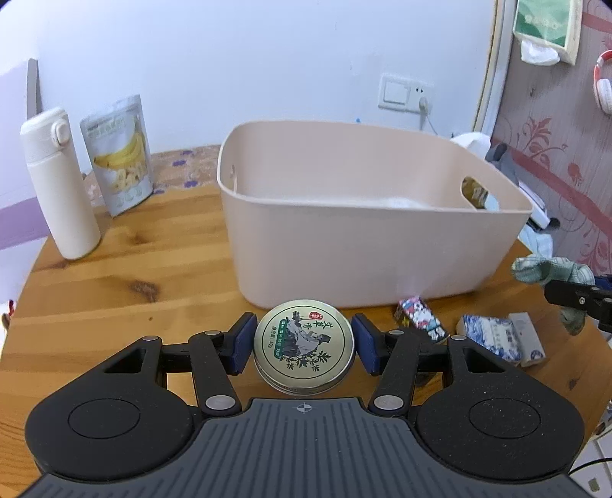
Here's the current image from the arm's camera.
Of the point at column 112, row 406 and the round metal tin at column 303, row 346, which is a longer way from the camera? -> the round metal tin at column 303, row 346
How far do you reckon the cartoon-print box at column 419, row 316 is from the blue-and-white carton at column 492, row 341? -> 7.7 centimeters
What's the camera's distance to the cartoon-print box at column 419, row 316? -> 22.8 centimeters
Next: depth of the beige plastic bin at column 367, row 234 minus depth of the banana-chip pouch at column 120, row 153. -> -13.7 centimeters
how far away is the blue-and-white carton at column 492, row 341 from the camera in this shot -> 20.8 centimeters
